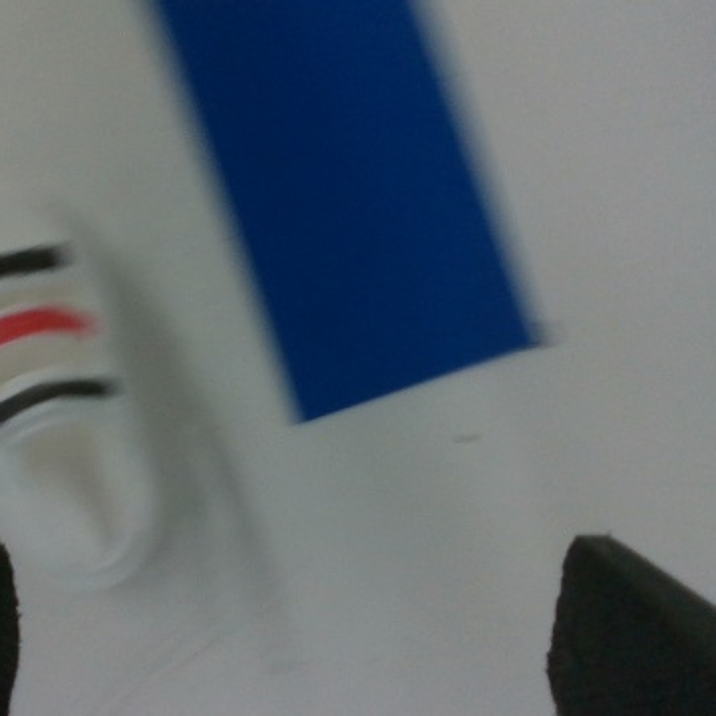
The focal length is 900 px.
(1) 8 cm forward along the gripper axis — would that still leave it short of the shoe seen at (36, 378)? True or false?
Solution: True.
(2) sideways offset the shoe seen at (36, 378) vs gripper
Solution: Left 0.060 m.
